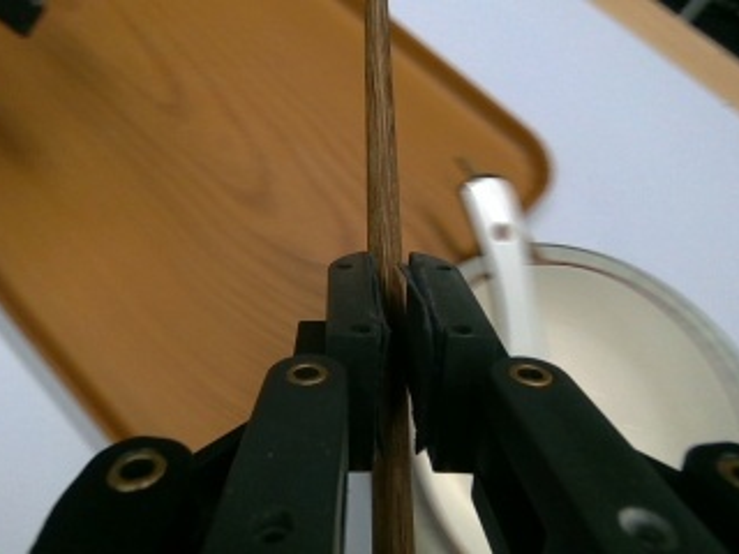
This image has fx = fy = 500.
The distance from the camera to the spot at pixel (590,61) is 35.2 cm.
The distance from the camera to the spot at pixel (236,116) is 27.0 cm.
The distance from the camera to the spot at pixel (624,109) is 33.8 cm.
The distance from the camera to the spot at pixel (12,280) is 20.8 cm.
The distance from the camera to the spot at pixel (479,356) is 7.8 cm.
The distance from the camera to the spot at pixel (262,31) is 30.1 cm.
